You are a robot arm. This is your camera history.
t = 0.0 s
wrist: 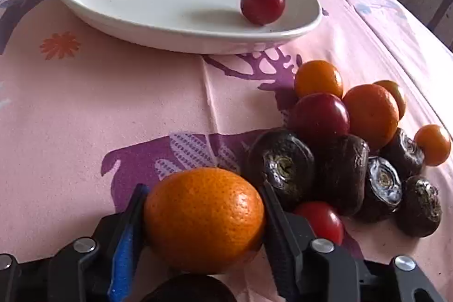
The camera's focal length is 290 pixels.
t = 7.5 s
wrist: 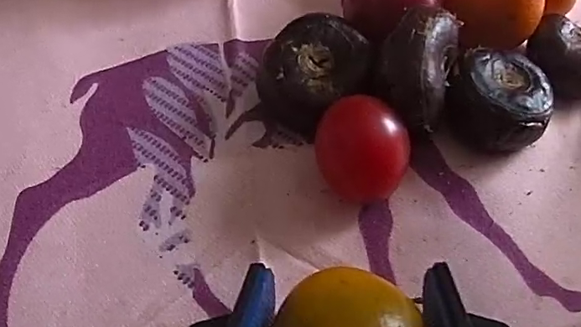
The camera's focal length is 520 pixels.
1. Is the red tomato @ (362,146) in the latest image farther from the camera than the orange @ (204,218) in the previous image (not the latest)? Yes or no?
yes
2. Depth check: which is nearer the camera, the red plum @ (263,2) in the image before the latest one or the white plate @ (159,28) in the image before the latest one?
the white plate
